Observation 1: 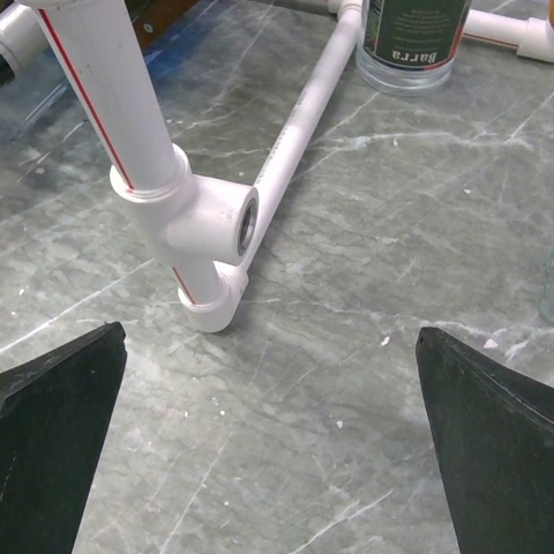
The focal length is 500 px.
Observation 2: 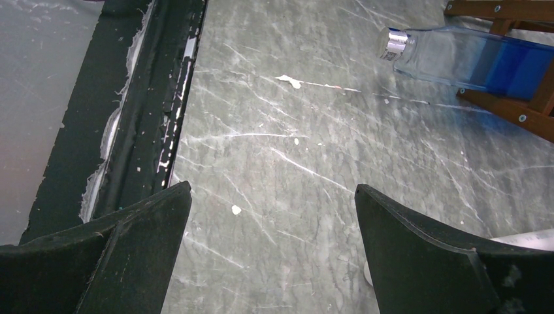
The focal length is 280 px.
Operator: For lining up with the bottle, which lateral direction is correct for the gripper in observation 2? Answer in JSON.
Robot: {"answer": "right"}
